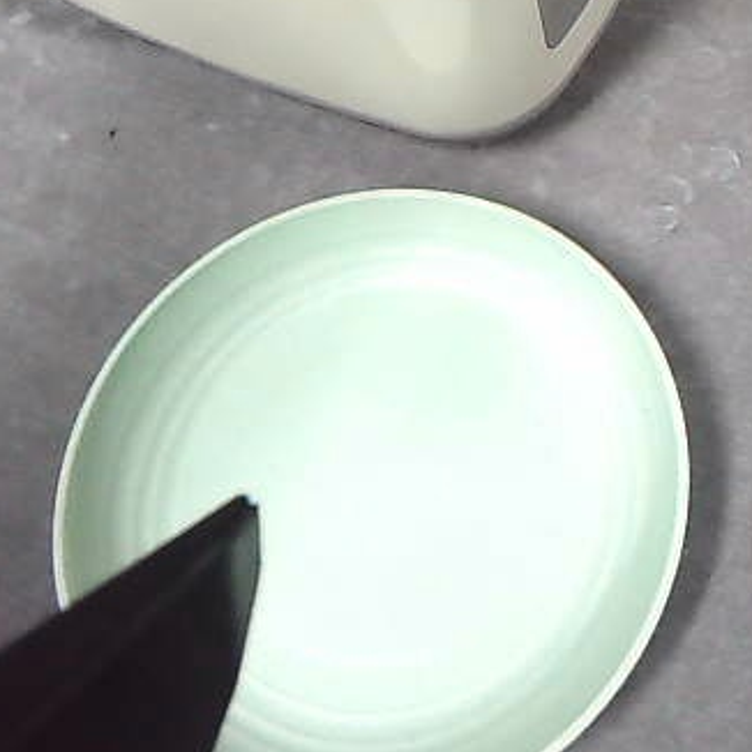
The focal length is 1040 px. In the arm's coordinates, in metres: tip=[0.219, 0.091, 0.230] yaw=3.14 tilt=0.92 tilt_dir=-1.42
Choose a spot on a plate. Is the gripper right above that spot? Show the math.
Plate: at (372, 501)
Where the gripper would land: (644, 745)
Error right in the picture: about -0.083 m
Error up in the picture: about 0.073 m
Picture right, in the arm's axes = (cos(yaw), sin(yaw)) = (cos(3.14), sin(3.14)) = (-1.000, 0.002)
Picture up, in the arm's axes = (-sin(yaw), cos(yaw)) = (-0.002, -1.000)
Move = error right * picture right + error up * picture up = -0.083 * (-1.000, 0.002) + 0.073 * (-0.002, -1.000) = (0.083, -0.073) m
Target = tip + move = (0.219, 0.091) + (0.083, -0.073) = (0.302, 0.018) m
Length of the move = sqrt(0.083^2 + (-0.073)^2) = 0.111 m
Lined up (within 0.02 m)? 0.111 >= 0.02, so no
